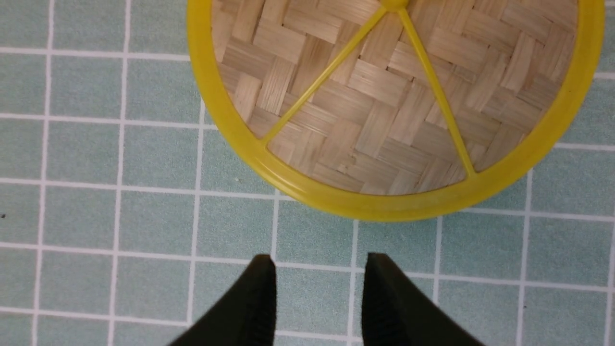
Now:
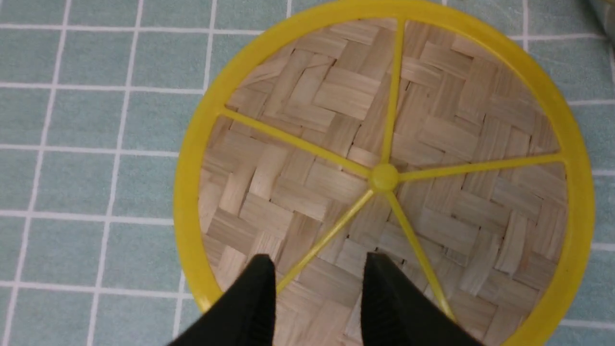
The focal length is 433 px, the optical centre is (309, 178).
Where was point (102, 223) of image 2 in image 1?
[120, 59]
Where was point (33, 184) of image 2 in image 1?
[50, 23]
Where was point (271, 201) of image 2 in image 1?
[283, 25]
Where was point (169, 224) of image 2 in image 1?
[185, 60]
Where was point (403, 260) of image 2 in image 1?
[413, 78]
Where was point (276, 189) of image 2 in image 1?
[289, 13]
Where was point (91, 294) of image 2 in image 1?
[117, 126]
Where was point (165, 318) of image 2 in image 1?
[188, 146]
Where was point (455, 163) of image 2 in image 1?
out of view
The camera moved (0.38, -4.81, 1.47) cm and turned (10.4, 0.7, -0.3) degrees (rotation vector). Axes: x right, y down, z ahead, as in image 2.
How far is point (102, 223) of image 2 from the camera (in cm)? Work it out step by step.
Same point in image 1: (120, 59)
Lens distortion: small
Without the rotation = (120, 59) rotated by (-10.4, -0.7, 0.3) degrees = (120, 139)
Disparity in y = 139 − 223 = -84 px
Pixels from centre = 139 − 178 = -39 px
Depth = (focal length × move down − pixels from centre × move ahead) / disparity = (433 × (-4.81) − (-39) × 1.47) / (-84) = (-2082.73 − (-57.33)) / (-84) = -2025.4 / (-84) = 24.1 cm
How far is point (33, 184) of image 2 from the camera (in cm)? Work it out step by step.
Same point in image 1: (50, 23)
Lens distortion: small
Without the rotation = (50, 23) rotated by (-10.4, -0.7, 0.3) degrees = (56, 105)
Disparity in y = 105 − 184 = -79 px
Pixels from centre = 105 − 178 = -73 px
Depth = (focal length × move down − pixels from centre × move ahead) / disparity = (433 × (-4.81) − (-73) × 1.47) / (-79) = (-2082.73 − (-107.31)) / (-79) = -1975.42 / (-79) = 25.0 cm
